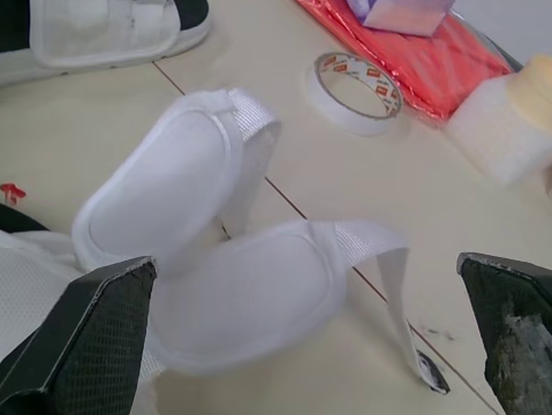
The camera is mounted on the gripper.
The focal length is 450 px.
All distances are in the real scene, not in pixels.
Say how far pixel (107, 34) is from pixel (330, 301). about 0.21 m
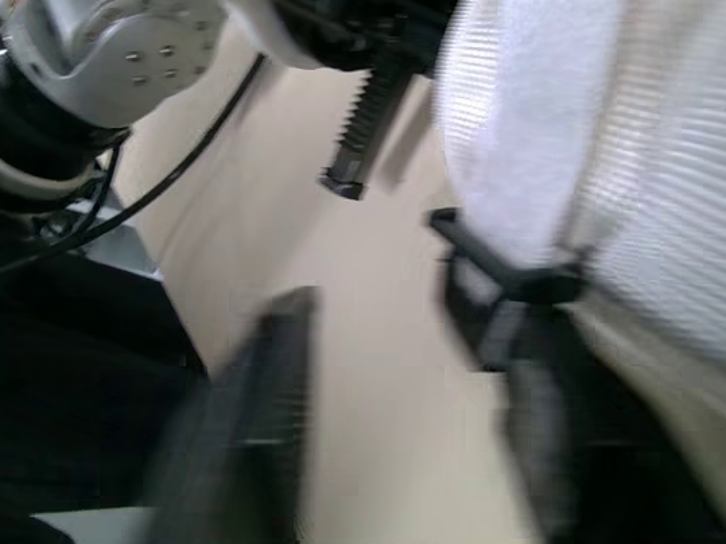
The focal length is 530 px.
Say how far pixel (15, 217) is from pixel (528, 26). about 0.23 m
